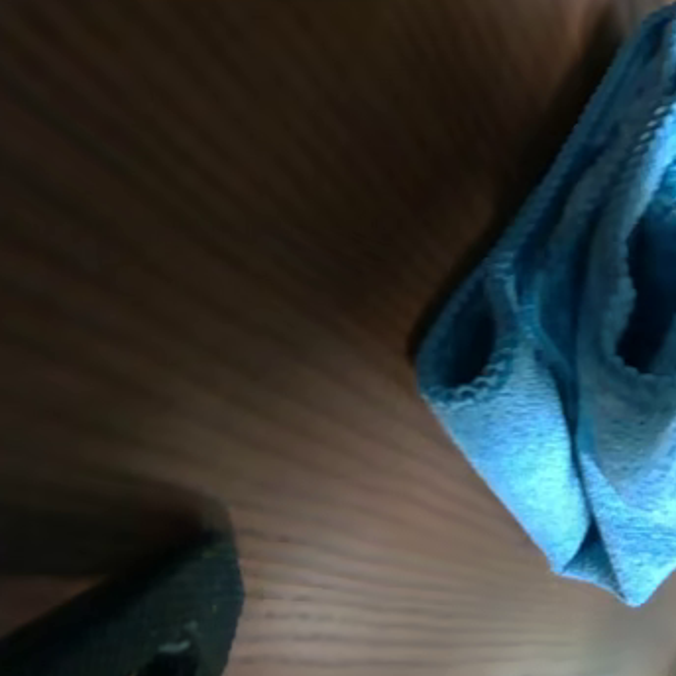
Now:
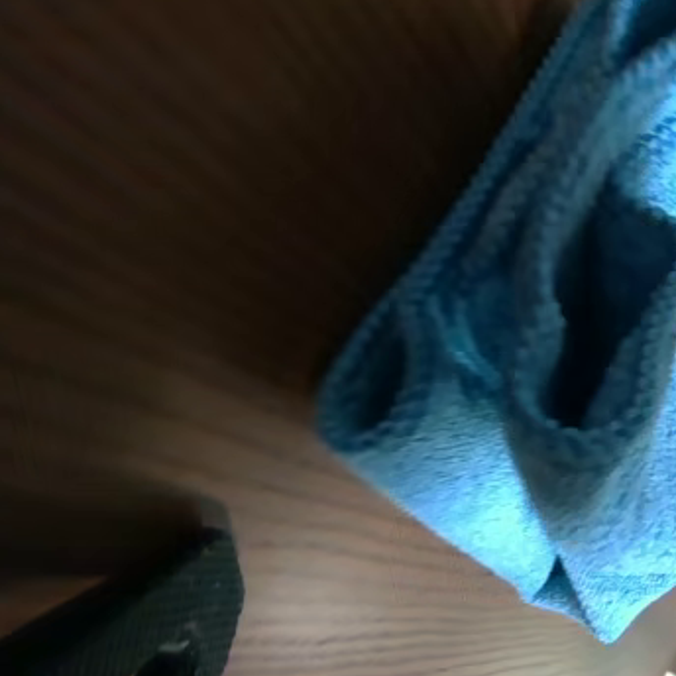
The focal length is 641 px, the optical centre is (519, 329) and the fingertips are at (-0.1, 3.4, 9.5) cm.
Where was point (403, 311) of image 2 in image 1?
[489, 288]
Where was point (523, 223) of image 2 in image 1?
[600, 213]
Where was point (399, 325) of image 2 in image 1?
[486, 299]
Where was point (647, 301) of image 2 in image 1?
out of view
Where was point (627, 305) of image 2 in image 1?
out of view
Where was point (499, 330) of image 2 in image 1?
[559, 310]
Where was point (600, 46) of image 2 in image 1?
[660, 69]
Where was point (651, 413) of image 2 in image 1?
out of view
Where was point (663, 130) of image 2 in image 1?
out of view
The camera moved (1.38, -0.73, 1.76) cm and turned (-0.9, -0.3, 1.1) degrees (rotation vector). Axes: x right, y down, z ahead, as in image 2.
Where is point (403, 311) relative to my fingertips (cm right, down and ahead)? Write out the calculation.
Same point in image 1: (489, 288)
Lens distortion: small
With the camera's turn undone = (489, 288) rotated by (0.9, 0.3, -1.1) degrees = (491, 278)
Parallax in x = 491 - 403 = 88 px
Pixels from centre = 491 - 519 = -28 px
Depth = (focal length * move right - pixels from centre * move ahead) / parallax = (641 * 1.38 - (-28) * 1.76) / 88 = (884.58 - (-49.28)) / 88 = 933.86 / 88 = 10.6 cm
Right of the camera = (x - centre x) * depth / focal length = (403 - 519) * 10.6 / 641 = -1.9 cm
Down from the camera = (y - centre y) * depth / focal length = (311 - 329) * 10.6 / 641 = -0.3 cm
Offset = (right, down, depth) - fingertips = (-1.9, -0.3, 10.6) - (-0.1, 3.4, 9.5) = (-1.8, -3.7, 1.1) cm
Would the fingertips close on that exact spot? no
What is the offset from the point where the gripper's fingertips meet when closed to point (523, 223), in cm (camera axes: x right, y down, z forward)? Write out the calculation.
Same point in image 1: (600, 213)
Lens distortion: small
With the camera's turn undone = (600, 213) rotated by (0.9, 0.3, -1.1) degrees = (601, 201)
Parallax in x = 601 - 523 = 78 px
Pixels from centre = 601 - 519 = 82 px
Depth = (focal length * move right - pixels from centre * move ahead) / parallax = (641 * 1.38 - 82 * 1.76) / 78 = (884.58 - 144.32) / 78 = 740.26 / 78 = 9.5 cm
Right of the camera = (x - centre x) * depth / focal length = (523 - 519) * 9.5 / 641 = 0.1 cm
Down from the camera = (y - centre y) * depth / focal length = (223 - 329) * 9.5 / 641 = -1.6 cm
Offset = (right, down, depth) - fingertips = (0.1, -1.6, 9.5) - (-0.1, 3.4, 9.5) = (0.2, -5.0, 0.0) cm
Would the fingertips close on that exact spot? no
